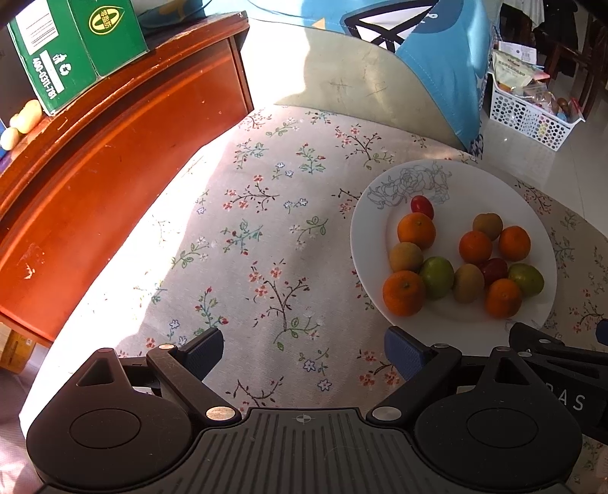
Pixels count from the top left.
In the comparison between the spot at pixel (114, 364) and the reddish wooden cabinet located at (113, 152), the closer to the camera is the spot at pixel (114, 364).
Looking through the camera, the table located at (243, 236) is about 27.1cm away.
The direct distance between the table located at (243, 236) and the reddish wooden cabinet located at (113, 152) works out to 17.6cm.
